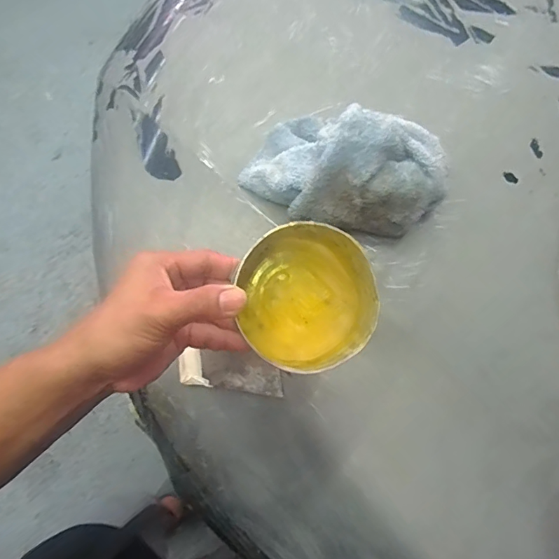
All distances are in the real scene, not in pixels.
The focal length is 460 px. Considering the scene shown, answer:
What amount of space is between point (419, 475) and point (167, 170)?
406mm

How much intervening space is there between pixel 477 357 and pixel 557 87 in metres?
0.334

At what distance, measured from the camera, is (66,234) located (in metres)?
1.434

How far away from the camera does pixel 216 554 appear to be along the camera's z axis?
1.215m

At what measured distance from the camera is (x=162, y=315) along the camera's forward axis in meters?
0.302

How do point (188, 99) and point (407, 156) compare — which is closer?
point (407, 156)

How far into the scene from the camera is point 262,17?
1.815 feet

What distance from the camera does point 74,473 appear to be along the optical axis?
4.232ft

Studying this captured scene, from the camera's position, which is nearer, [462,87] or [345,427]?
[345,427]

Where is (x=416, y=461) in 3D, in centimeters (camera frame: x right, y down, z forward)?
(12.9, 17.1, 43.5)

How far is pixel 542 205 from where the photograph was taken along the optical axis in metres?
0.505

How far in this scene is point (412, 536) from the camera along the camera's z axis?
0.421m

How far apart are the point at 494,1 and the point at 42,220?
1.347 metres

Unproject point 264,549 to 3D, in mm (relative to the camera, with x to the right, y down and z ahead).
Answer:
(-15, 267, 458)

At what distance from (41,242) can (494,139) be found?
134.1 cm

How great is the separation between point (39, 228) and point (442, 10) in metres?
1.306

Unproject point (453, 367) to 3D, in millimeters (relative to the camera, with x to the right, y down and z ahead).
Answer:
(171, 86, 456)

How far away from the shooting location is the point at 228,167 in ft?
1.676

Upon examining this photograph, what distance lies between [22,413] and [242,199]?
28.8 cm

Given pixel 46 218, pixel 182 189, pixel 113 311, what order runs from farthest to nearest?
pixel 46 218 → pixel 182 189 → pixel 113 311

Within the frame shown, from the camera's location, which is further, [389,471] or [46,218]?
[46,218]

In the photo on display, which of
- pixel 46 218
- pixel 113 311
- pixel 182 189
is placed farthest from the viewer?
pixel 46 218

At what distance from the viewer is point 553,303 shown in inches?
18.88
